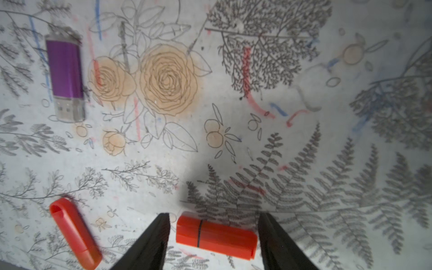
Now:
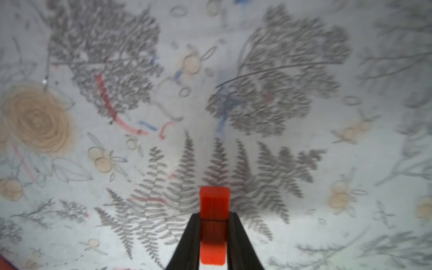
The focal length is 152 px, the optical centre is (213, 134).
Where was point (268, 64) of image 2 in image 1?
out of view
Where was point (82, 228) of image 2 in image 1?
[166, 199]
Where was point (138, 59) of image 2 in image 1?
[296, 40]
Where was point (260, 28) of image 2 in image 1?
out of view
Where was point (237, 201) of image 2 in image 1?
[346, 213]
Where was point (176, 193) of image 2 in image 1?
[280, 188]
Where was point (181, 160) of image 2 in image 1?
[300, 153]
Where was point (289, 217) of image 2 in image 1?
[401, 246]
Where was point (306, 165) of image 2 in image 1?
out of view
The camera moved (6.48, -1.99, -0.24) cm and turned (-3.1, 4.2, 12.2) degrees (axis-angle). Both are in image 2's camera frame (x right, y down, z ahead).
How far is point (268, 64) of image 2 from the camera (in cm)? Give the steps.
Match in image 1: out of view, so can't triangulate
Estimated depth ≈ 7.8 cm
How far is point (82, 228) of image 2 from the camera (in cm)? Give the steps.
Match in image 1: (166, 199)
Lens distortion: small, but non-square pixels can throw off triangulation
Estimated depth ≈ 11.3 cm
